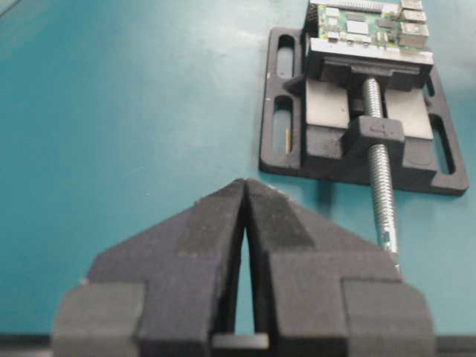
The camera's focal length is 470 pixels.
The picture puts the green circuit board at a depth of 41.5 cm.
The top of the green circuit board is 5.9 cm above the table.
